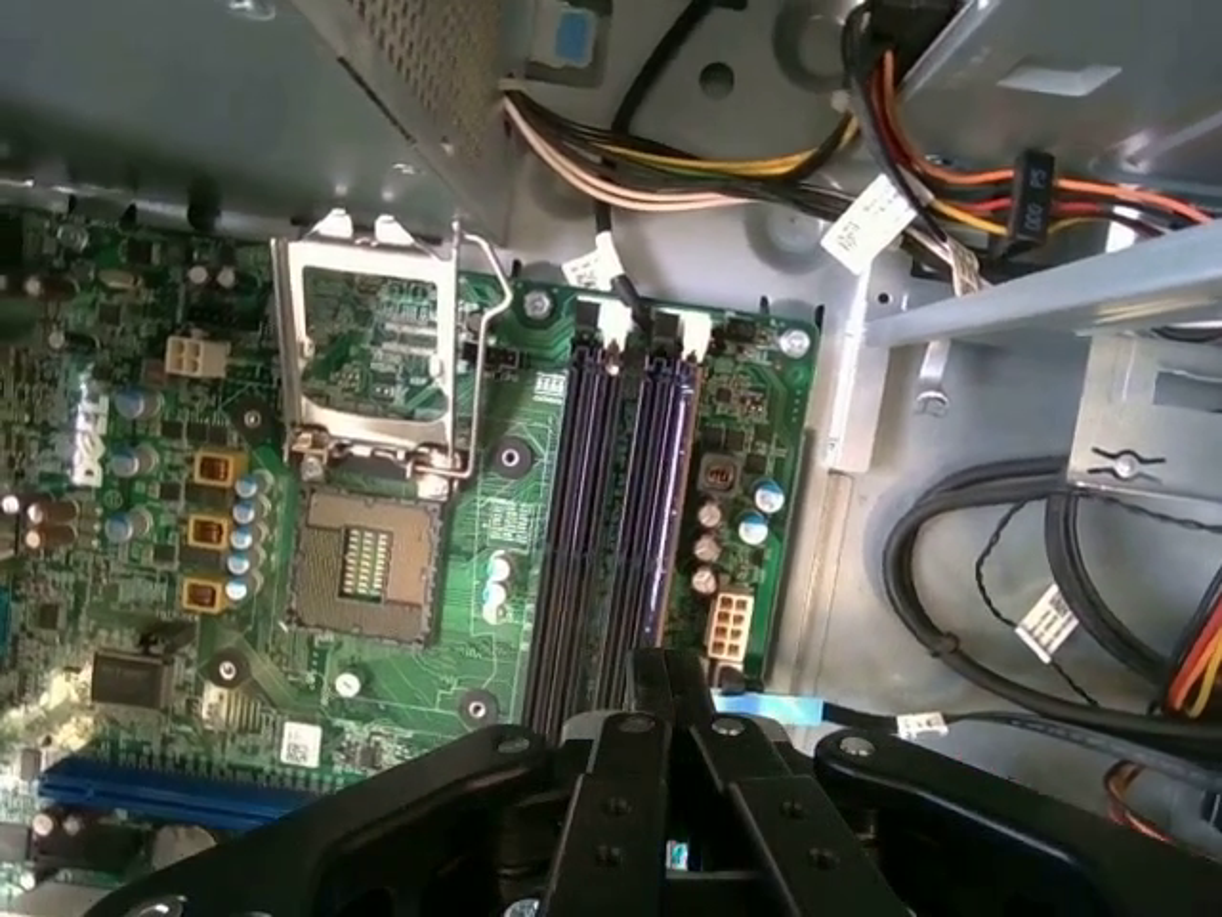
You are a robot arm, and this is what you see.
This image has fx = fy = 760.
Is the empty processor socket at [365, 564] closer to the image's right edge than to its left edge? No
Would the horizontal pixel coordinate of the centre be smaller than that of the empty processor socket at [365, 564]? No
